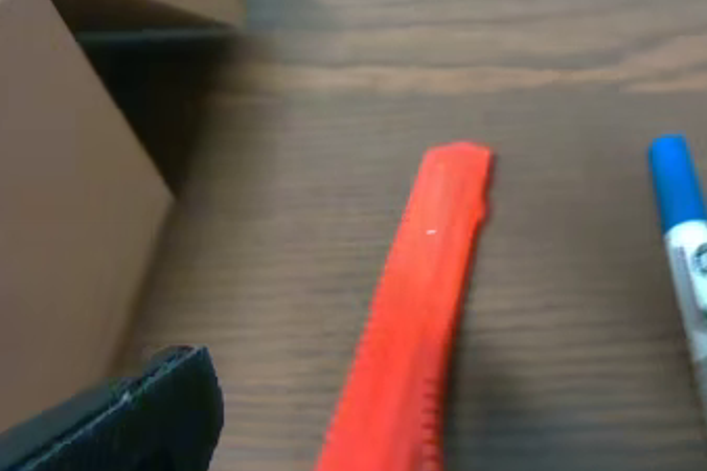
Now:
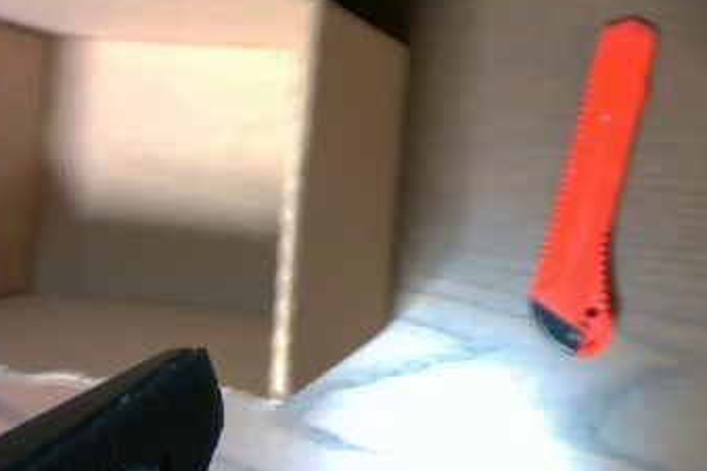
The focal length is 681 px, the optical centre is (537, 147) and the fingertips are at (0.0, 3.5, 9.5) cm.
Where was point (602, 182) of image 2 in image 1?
[428, 307]
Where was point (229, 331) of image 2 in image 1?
out of view
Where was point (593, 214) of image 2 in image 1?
[414, 353]
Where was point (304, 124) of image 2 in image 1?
out of view
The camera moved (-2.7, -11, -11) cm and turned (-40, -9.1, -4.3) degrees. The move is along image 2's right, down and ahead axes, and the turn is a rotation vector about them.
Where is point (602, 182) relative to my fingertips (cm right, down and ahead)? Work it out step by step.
Match in image 1: (428, 307)
Lens distortion: small
With the camera's turn undone = (428, 307) rotated by (40, 9.1, 4.3) degrees = (544, -202)
Parallax in y = -202 - 182 = -384 px
Pixels from centre = -202 - 147 = -349 px
Depth = (focal length · move down - pixels from centre · move ahead) / parallax = (681 · (-11) - (-349) · (-11)) / (-384) = (-7491 - 3839) / (-384) = -11330 / (-384) = 29.5 cm
Right of the camera = (x - centre x) · depth / focal length = (602 - 537) · 29.5 / 681 = 2.8 cm
Down from the camera = (y - centre y) · depth / focal length = (182 - 147) · 29.5 / 681 = 1.5 cm
Offset = (right, down, depth) - fingertips = (2.8, 1.5, 29.5) - (0.0, 3.5, 9.5) = (2.8, -2.0, 20.0) cm
Would the fingertips close on that exact spot? no
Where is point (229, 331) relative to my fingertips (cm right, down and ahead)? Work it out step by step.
Match in image 1: out of view, so can't triangulate
Depth ≈ 28.9 cm
Right of the camera ≈ -13.2 cm
Down from the camera ≈ 7.9 cm
Offset = (right, down, depth) - fingertips = (-13.2, 7.9, 28.9) - (0.0, 3.5, 9.5) = (-13.2, 4.4, 19.4) cm
Would the fingertips close on that exact spot? no
